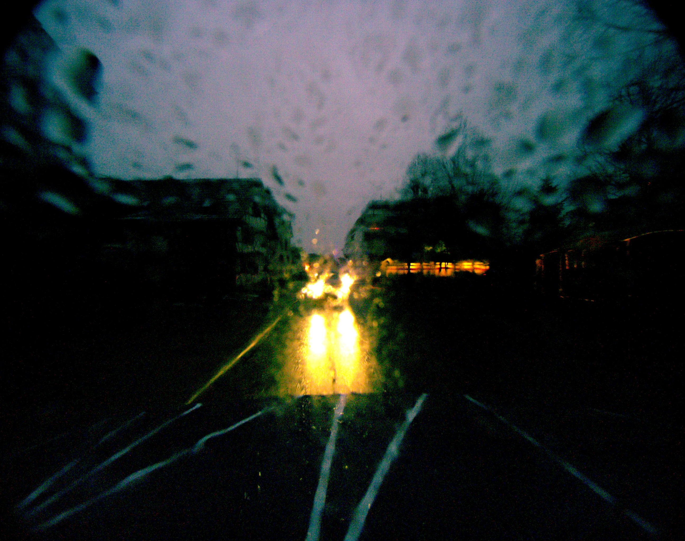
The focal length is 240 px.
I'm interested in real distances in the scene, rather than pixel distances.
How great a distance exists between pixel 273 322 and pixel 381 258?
106 ft

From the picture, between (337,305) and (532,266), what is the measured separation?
46.8 ft

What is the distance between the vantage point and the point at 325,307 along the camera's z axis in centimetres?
1123

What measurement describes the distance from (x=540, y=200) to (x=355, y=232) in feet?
117

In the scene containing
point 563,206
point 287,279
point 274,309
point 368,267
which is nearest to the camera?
point 274,309

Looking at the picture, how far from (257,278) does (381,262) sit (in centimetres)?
2496

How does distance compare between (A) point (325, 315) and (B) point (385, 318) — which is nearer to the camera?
(B) point (385, 318)

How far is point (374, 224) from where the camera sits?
4064cm

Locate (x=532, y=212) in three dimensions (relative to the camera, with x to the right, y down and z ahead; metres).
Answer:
(11.17, -3.61, 14.28)

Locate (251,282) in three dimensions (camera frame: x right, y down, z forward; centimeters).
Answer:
(-709, 72, 1845)

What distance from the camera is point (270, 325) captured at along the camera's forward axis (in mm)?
7595

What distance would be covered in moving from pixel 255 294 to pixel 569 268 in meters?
15.2

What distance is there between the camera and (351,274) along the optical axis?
6650 cm

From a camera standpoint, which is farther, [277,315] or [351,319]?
[277,315]

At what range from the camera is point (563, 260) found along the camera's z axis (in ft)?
30.7

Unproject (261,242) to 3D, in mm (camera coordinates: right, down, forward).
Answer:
(-7156, -2678, 20895)

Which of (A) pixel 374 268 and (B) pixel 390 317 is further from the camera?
(A) pixel 374 268

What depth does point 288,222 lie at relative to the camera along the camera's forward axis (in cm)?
3049

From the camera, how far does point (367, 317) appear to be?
28.6 ft

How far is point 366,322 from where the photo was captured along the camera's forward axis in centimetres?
782

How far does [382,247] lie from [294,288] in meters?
21.1

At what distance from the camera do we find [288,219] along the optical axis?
30300 millimetres

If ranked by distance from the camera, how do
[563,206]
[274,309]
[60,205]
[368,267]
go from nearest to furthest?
[60,205]
[274,309]
[563,206]
[368,267]
